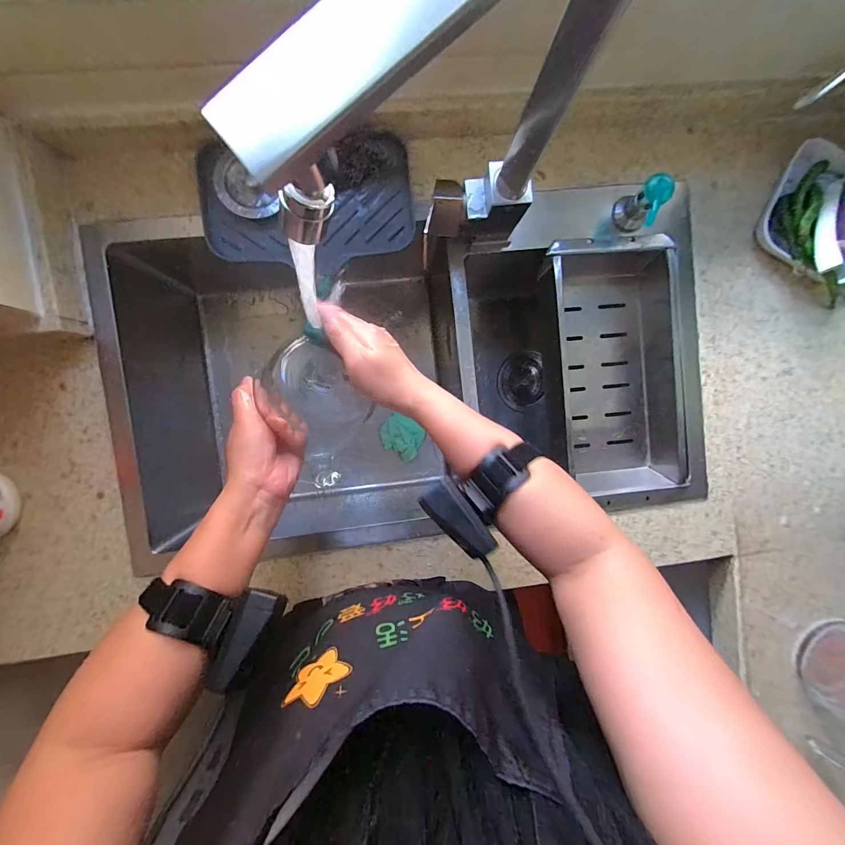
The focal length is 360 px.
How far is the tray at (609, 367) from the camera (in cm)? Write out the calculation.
Endpoints: (610, 244), (628, 494)
Physical size ≈ 35.3 cm
Apparent size = √((628 − 610)² + (494 − 244)²) = 251 px
Distance = focal length × physical size ÷ apparent size = 360 × 35.3 ÷ 251 = 50.6 cm
